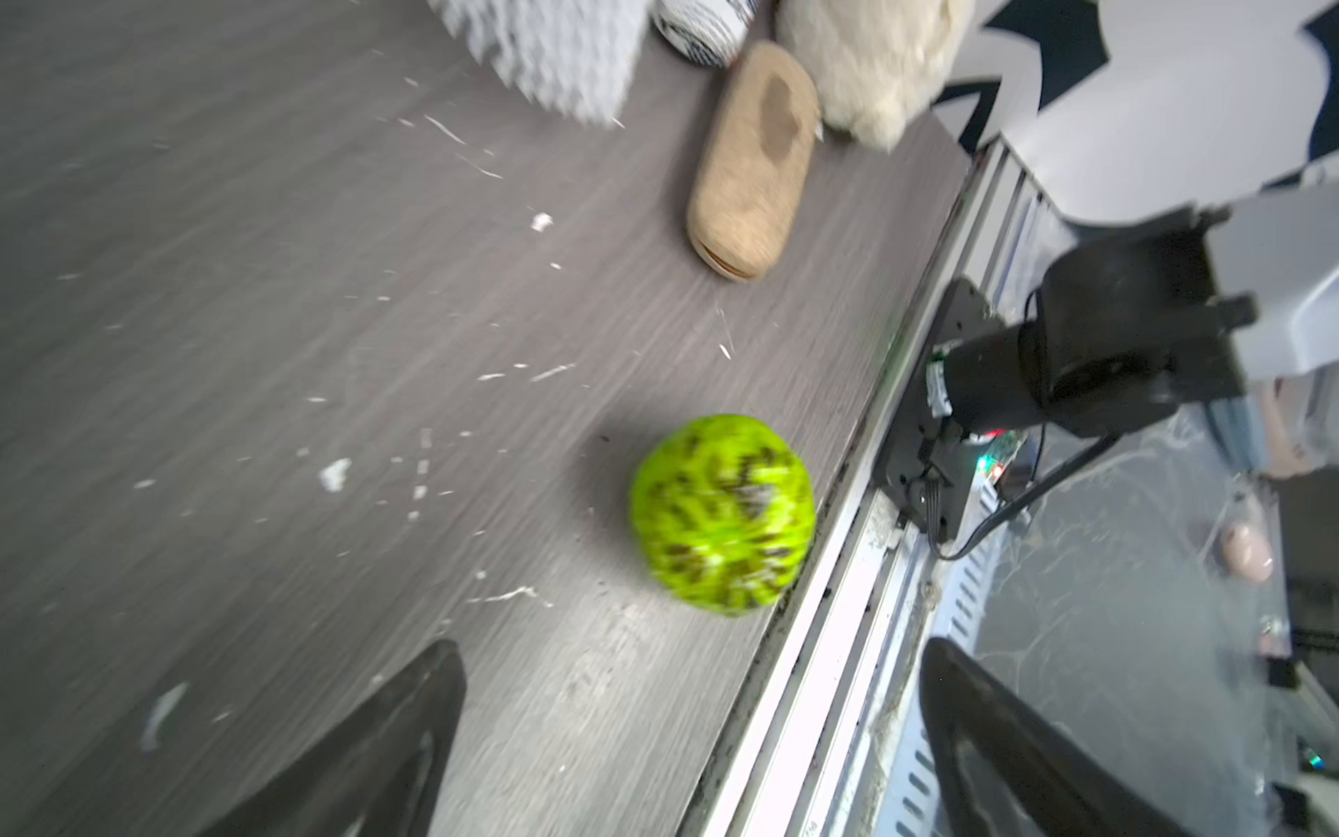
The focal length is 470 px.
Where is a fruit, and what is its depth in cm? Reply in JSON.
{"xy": [722, 495], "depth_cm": 16.3}
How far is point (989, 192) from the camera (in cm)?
46.4
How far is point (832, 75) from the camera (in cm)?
31.8
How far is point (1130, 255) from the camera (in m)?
0.22
